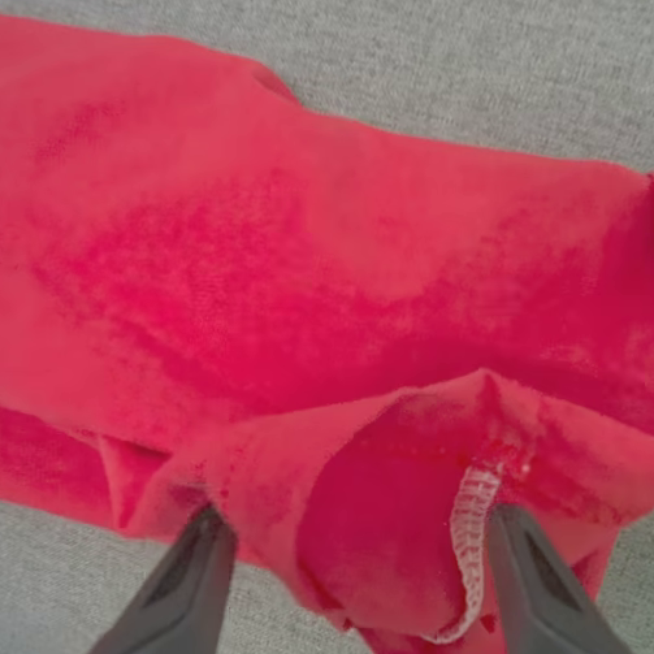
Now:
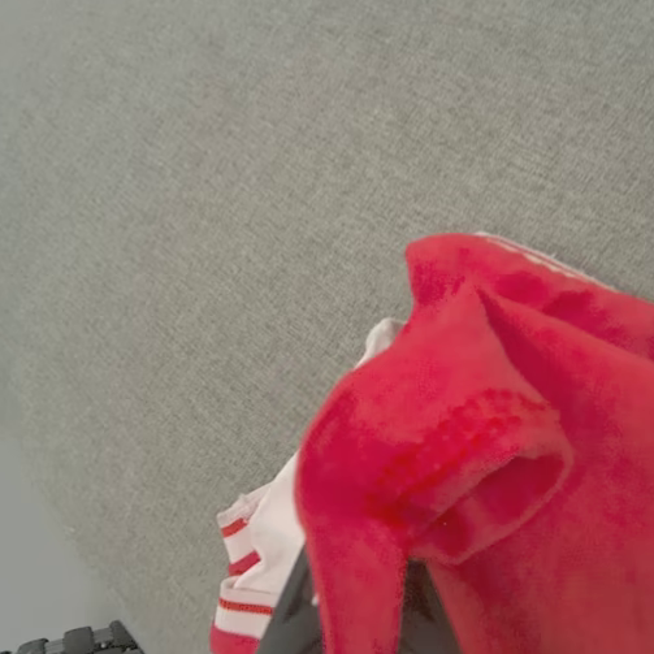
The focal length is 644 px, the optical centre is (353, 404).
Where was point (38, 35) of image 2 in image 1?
out of view
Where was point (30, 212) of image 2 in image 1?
out of view
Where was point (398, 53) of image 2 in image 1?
out of view
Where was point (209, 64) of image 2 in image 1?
out of view
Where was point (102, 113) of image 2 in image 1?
out of view
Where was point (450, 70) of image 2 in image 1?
out of view
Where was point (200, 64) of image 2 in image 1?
out of view
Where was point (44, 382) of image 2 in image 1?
out of view
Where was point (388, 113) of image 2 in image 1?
out of view
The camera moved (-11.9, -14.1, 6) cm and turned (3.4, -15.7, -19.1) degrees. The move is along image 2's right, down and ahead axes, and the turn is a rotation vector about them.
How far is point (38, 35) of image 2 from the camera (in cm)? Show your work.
In image 1: out of view, so can't triangulate
Estimated depth ≈ 33.1 cm
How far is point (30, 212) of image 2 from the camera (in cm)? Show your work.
In image 1: out of view, so can't triangulate
Estimated depth ≈ 30.3 cm
